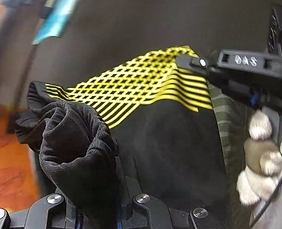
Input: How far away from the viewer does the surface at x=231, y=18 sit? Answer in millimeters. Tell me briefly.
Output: It's 575 mm away.
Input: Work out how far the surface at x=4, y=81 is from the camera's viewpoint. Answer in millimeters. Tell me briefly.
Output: The depth is 322 mm.
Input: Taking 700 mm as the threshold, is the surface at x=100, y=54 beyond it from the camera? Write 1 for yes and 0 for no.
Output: 0
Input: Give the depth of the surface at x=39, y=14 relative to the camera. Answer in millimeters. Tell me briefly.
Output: That's 230 mm.
